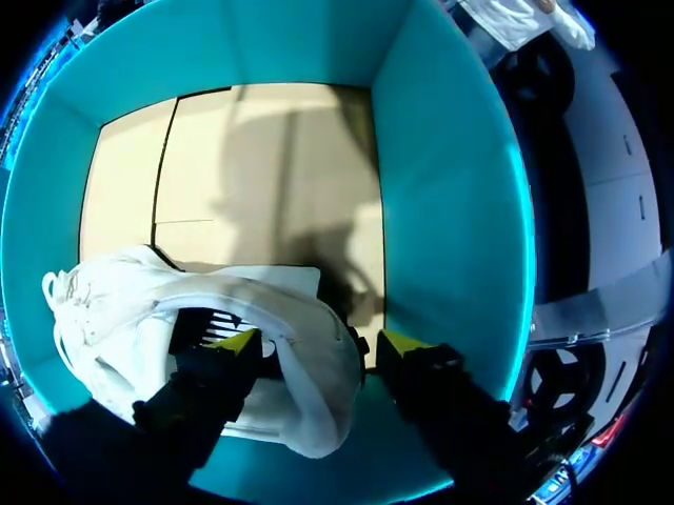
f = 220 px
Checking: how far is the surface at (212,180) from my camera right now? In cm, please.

16.8 cm

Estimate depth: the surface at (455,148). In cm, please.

9.0 cm

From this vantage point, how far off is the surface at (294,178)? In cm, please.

17.9 cm

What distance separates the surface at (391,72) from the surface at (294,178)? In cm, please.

12.9 cm

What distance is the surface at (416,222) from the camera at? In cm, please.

13.5 cm

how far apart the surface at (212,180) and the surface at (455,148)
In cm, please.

18.3 cm

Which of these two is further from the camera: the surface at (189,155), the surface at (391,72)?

the surface at (189,155)

